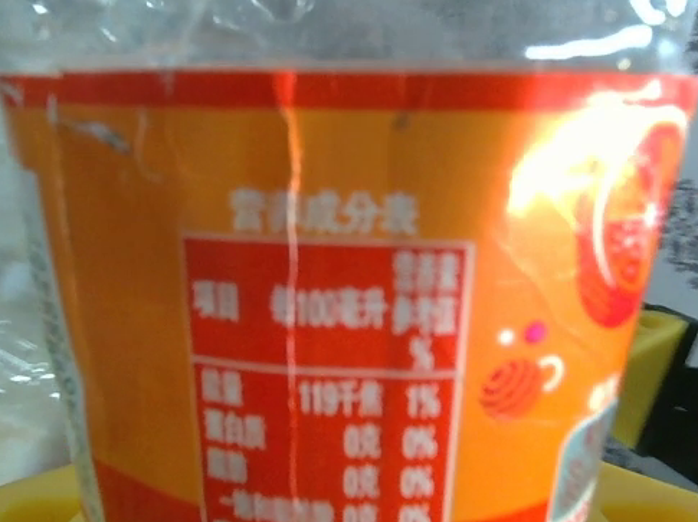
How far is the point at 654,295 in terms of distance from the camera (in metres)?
0.587

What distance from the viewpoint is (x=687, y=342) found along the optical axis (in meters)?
0.226

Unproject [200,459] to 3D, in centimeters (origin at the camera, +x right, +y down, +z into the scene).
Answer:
(-1.3, 1.8, 5.1)

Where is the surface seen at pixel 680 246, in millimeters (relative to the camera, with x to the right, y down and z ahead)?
(324, -14, 554)

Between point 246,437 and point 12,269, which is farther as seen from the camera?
point 12,269

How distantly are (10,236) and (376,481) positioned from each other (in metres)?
0.543

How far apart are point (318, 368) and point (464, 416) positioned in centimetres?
1.4

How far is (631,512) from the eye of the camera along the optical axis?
0.231 feet

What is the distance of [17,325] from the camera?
1.496 ft

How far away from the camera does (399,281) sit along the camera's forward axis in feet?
0.154

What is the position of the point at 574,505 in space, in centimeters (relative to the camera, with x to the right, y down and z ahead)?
(2.3, 2.5, 5.8)

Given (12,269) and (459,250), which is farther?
(12,269)

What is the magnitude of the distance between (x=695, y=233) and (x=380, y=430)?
594 mm

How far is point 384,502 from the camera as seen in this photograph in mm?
50

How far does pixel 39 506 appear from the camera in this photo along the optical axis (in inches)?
2.74

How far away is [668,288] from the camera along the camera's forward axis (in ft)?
1.890

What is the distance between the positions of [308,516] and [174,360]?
1.8cm

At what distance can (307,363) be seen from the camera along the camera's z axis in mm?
48

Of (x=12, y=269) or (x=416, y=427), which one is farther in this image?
(x=12, y=269)

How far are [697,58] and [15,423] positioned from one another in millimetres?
618

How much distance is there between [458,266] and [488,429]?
15mm
